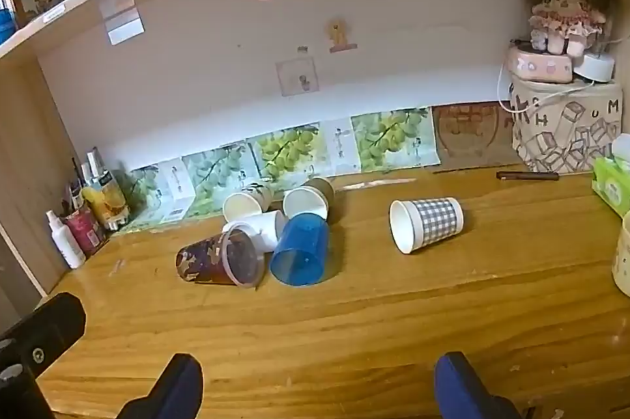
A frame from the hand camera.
- If the checked cup at (427, 224) is going to bump into the patterned cup at (218, 264) by moving sideways, it has to move which way in the picture, right or left?
- Left.
- Moving the center of a region of interest from the blue cup at (301, 251) over to the checked cup at (427, 224), is the horizontal move to the right or left?
- Right.
